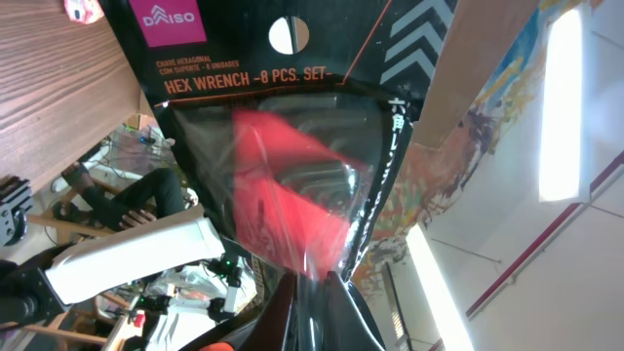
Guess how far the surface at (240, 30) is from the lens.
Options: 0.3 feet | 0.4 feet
0.3 feet
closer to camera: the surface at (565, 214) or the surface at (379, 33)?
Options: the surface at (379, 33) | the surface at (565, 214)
the surface at (379, 33)
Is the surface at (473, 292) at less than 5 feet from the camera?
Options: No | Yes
No
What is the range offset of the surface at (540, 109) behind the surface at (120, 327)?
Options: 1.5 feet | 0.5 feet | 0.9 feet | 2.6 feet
2.6 feet
